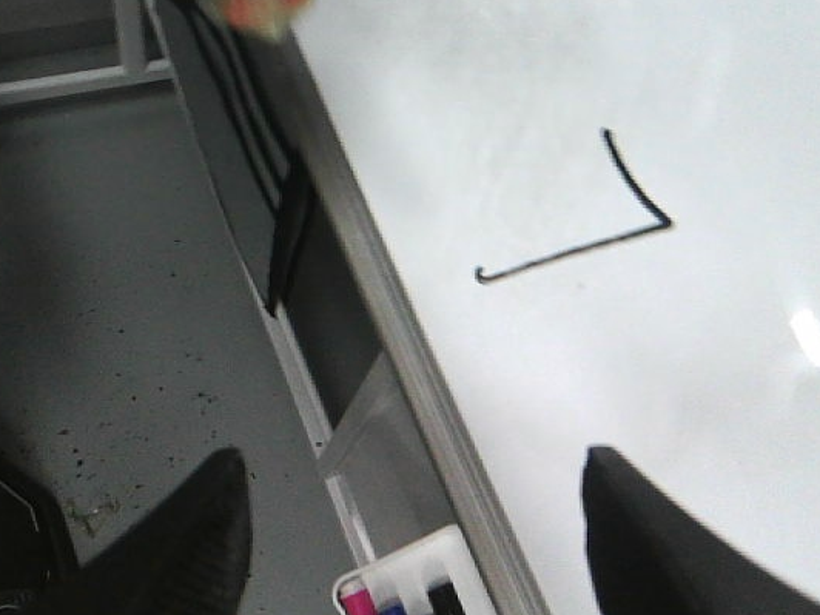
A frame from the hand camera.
How far do the fingertips need to slide left or right to match up with the marker seen at <361, 611>? Reply in plain English.
Maybe 3.3 cm left.

How far is the marker seen at <361, 611> from me, looking through this camera? Reply in plain English.
Depth: 40.5 cm.

